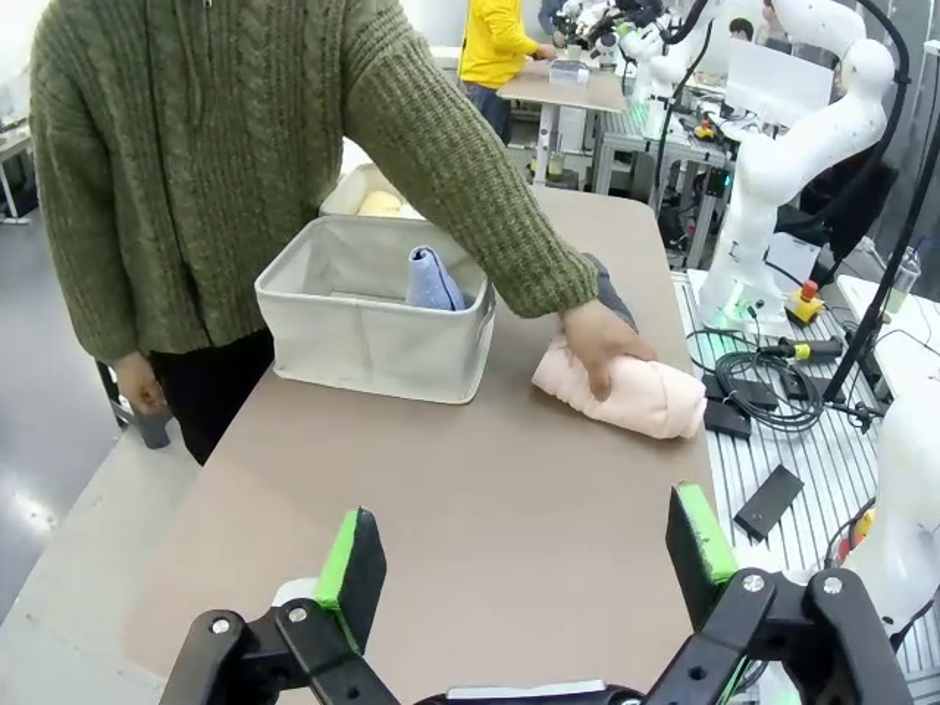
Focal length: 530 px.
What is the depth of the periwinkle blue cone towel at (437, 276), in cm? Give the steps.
True span ≈ 5.8 cm
Opposite edges: (435, 307), (439, 258)
Span in pixels = √((439 − 435)² + (307 − 258)²) = 49 px
Distance = focal length × true span ÷ span in pixels = 530 × 5.8 ÷ 49 = 62.7 cm
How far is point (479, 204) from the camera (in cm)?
58.9
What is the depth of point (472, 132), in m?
0.58
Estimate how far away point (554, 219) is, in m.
1.09
